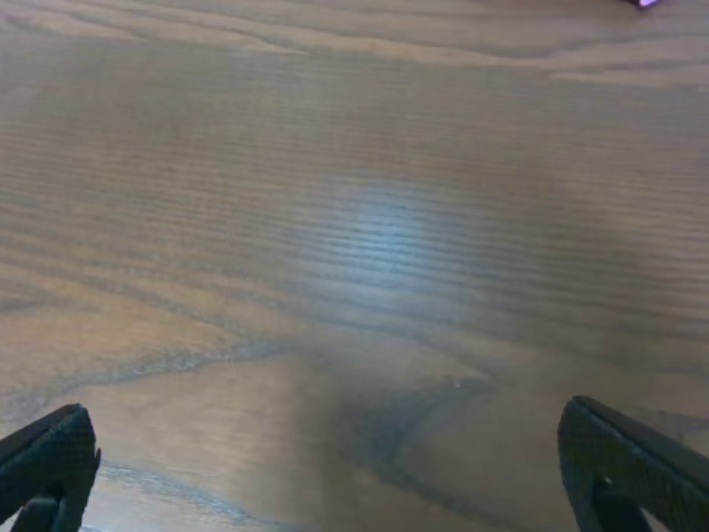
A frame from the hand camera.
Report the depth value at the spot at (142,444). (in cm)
17 cm
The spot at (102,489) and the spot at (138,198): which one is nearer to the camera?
the spot at (102,489)
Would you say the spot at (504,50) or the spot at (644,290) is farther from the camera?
the spot at (504,50)
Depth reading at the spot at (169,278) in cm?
21 cm
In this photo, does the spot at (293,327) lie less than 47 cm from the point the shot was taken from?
yes
